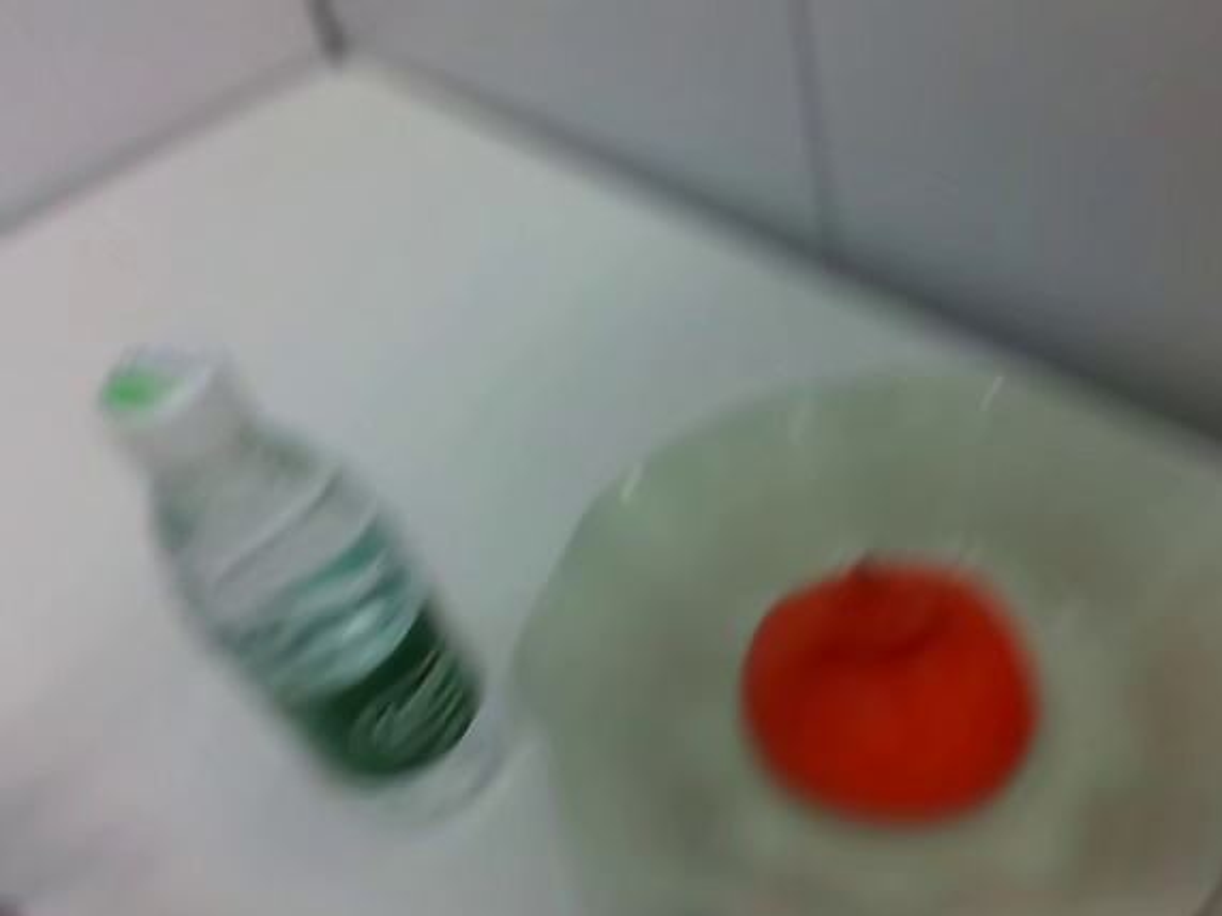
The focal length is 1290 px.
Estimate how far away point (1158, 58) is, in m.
0.394
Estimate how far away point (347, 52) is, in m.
0.802
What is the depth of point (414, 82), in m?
0.764
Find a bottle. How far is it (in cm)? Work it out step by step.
Location: (300, 600)
Edge pixels: (219, 650), (377, 503)
Apparent span = sqrt((377 - 219)^2 + (650 - 503)^2) = 216 px
Actual span ≈ 5.8 cm
Distance = focal length * actual span / apparent span = 1290 * 5.8 / 216 = 34.6 cm
